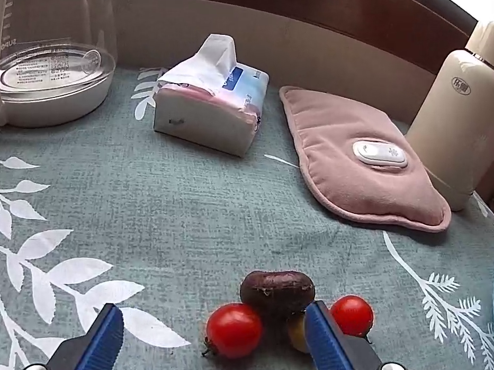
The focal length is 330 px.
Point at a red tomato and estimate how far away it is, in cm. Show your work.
Pixel: (234, 331)
Edge pixels: (214, 350), (254, 310)
Size in the image = √((254 - 214)² + (350 - 310)²) = 57 px
Actual size ≈ 2.8 cm
Distance = focal length · actual size / size in the image = 330 · 2.8 / 57 = 16.2 cm
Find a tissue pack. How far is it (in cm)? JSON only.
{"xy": [212, 106], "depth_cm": 26.8}
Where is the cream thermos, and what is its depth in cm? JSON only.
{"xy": [472, 111], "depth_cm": 26.2}
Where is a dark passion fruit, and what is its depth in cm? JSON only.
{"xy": [277, 294], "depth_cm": 15.9}
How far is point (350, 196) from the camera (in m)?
0.257
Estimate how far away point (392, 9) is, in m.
0.393
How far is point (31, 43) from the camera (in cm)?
24.0
